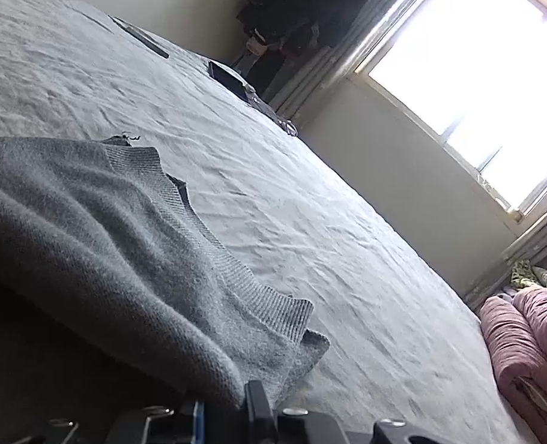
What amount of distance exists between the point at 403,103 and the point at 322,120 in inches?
20.86

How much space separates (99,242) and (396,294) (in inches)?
26.76

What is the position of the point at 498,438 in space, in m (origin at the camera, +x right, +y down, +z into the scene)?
(0.361, 0.320, 0.572)

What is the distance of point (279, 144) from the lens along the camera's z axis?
124.7 cm

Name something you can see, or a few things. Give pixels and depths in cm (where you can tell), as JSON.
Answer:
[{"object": "sweater", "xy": [81, 231]}, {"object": "dark flat phone", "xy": [224, 73]}, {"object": "bed", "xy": [44, 63], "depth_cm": 48.2}, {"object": "bright window", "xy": [493, 83]}]

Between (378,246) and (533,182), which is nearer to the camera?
(378,246)

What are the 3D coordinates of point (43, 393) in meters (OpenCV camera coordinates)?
(-0.096, 0.070, 0.158)

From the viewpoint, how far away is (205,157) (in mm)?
618

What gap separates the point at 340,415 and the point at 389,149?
248.3 cm

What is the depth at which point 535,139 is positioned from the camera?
2.444 meters

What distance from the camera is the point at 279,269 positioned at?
0.471 metres

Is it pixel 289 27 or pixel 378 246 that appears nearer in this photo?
pixel 378 246

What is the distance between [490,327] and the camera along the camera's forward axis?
1.232 metres

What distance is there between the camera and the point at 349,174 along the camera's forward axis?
2708mm

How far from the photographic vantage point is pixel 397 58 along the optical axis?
9.001ft

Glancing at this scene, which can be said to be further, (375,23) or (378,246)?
(375,23)

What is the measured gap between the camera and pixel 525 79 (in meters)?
2.440

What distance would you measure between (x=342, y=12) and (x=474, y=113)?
1013mm
